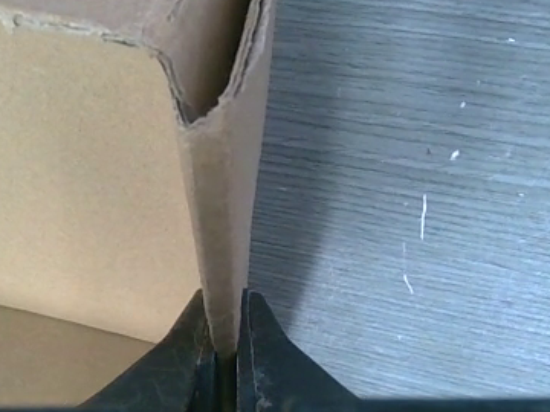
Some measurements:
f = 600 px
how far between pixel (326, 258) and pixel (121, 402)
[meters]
I'd say 0.164 m.
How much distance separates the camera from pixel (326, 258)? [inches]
Its depth is about 9.3 in.
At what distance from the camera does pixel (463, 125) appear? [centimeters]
Estimated at 21.6 cm.
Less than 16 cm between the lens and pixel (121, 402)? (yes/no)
yes
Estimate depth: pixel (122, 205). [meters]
It's roughly 0.212 m from the lens.
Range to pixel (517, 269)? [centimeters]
Approximately 22.2 cm.
